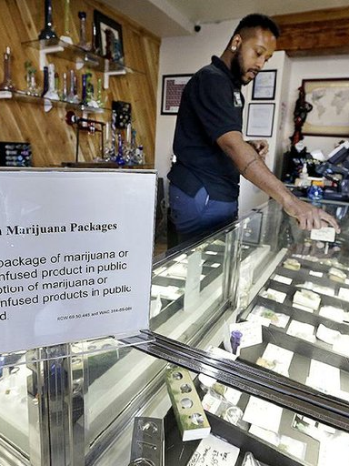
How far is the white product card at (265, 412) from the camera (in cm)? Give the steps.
Endpoints: (245, 408), (280, 421)
Physical size ≈ 6.6 cm
Size in pixels = sqrt((280 - 245)^2 + (421 - 408)^2) = 37 px
Focal length ≈ 330 px
Distance = focal length * physical size / size in pixels = 330 * 6.6 / 37 = 58.9 cm
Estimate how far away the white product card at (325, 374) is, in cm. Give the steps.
Endpoints: (306, 378), (340, 387)
Physical size ≈ 8.8 cm
Size in pixels = sqrt((340 - 306)^2 + (387 - 378)^2) = 35 px
Distance = focal length * physical size / size in pixels = 330 * 8.8 / 35 = 83.0 cm
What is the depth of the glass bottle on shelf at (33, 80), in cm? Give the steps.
Endpoints: (29, 60), (33, 95)
Physical size ≈ 27.9 cm
Size in pixels = sqrt((33 - 29)^2 + (95 - 60)^2) = 35 px
Distance = focal length * physical size / size in pixels = 330 * 27.9 / 35 = 263.1 cm
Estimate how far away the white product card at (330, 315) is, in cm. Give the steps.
Endpoints: (319, 308), (344, 317)
Physical size ≈ 9.2 cm
Size in pixels = sqrt((344 - 319)^2 + (317 - 308)^2) = 27 px
Distance = focal length * physical size / size in pixels = 330 * 9.2 / 27 = 112.4 cm
